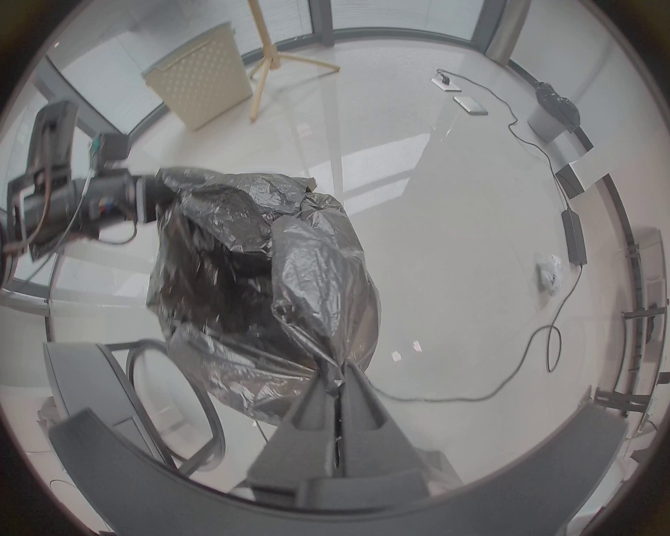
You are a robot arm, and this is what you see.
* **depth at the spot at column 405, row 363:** 354 mm.
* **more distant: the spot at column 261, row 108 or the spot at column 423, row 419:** The spot at column 261, row 108.
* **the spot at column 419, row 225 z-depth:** 408 mm.
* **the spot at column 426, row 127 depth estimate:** 463 mm.
